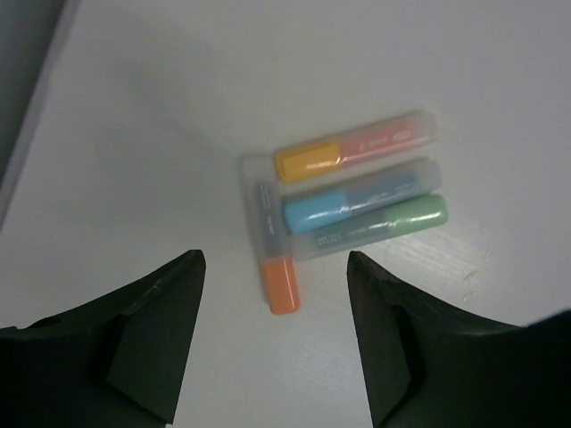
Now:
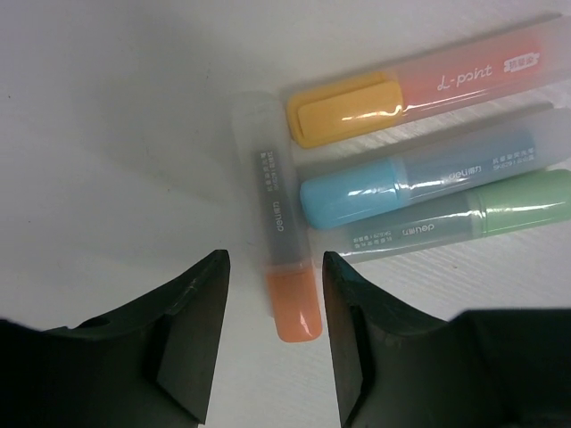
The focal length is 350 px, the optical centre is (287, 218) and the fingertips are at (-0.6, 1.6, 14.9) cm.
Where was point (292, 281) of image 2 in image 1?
[278, 269]
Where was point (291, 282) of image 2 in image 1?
[278, 269]
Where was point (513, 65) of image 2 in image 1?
[398, 136]
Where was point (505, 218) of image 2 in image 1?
[407, 225]
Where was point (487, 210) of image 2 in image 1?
[396, 220]
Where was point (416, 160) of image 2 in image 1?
[351, 190]
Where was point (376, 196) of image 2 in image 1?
[329, 212]
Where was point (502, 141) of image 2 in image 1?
[399, 178]
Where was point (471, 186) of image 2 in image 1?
[385, 205]
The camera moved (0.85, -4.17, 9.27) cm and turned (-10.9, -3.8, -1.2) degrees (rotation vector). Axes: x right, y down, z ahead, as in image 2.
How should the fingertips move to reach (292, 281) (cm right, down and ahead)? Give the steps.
Same point in image 1: (278, 269)
Lens distortion: small
Without the rotation = (278, 269) rotated by (10.9, 3.8, 1.2) degrees = (301, 202)
Shift in y = 202 − 281 = -79 px
Pixels from centre = 202 − 218 = -16 px
Depth = (focal length × move down − pixels from centre × move ahead) ÷ shift = (350 × (-4.17) − (-16) × 9.27) ÷ (-79) = (-1459.5 − (-148.32)) ÷ (-79) = -1311.18 ÷ (-79) = 16.6 cm
Right of the camera = (x − centre x) × depth ÷ focal length = (292 − 287) × 16.6 ÷ 350 = 0.2 cm
Down from the camera = (y − centre y) × depth ÷ focal length = (281 − 218) × 16.6 ÷ 350 = 3.0 cm
From the fingertips = (right, down, depth) − fingertips = (0.2, 3.0, 16.6) − (-0.6, 1.6, 14.9) = (0.8, 1.4, 1.7) cm
Between the fingers? no
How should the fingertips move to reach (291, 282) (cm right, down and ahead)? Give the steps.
Same point in image 1: (278, 269)
Lens distortion: small
Without the rotation = (278, 269) rotated by (10.9, 3.8, 1.2) degrees = (301, 202)
Shift in y = 202 − 282 = -80 px
Pixels from centre = 202 − 218 = -16 px
Depth = (focal length × move down − pixels from centre × move ahead) ÷ shift = (350 × (-4.17) − (-16) × 9.27) ÷ (-80) = (-1459.5 − (-148.32)) ÷ (-80) = -1311.18 ÷ (-80) = 16.4 cm
Right of the camera = (x − centre x) × depth ÷ focal length = (291 − 287) × 16.4 ÷ 350 = 0.2 cm
Down from the camera = (y − centre y) × depth ÷ focal length = (282 − 218) × 16.4 ÷ 350 = 3.0 cm
From the fingertips = (right, down, depth) − fingertips = (0.2, 3.0, 16.4) − (-0.6, 1.6, 14.9) = (0.8, 1.4, 1.5) cm
Between the fingers? no
